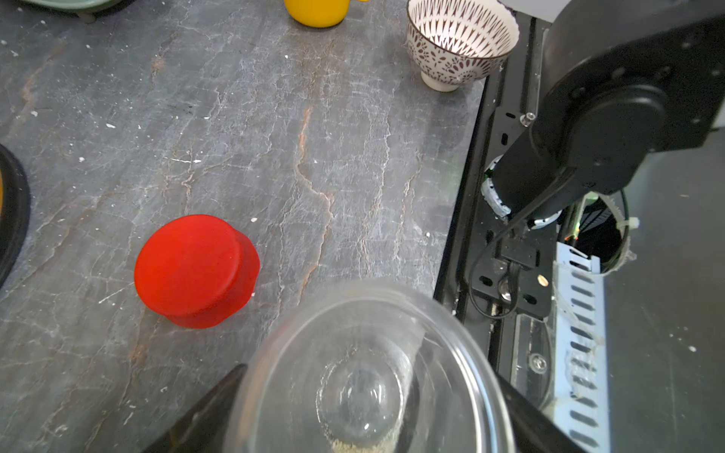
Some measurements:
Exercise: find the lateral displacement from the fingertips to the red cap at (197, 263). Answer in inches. Left 4 inches.
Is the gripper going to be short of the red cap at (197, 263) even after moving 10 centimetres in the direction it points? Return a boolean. False
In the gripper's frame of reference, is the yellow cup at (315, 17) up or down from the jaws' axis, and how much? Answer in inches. Up 6 inches.
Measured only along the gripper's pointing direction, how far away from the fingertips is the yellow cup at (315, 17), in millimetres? Approximately 311 millimetres.
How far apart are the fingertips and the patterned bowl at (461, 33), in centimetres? Approximately 35 centimetres.
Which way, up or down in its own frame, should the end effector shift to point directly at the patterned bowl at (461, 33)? Up.
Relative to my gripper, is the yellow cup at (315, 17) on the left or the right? Left.
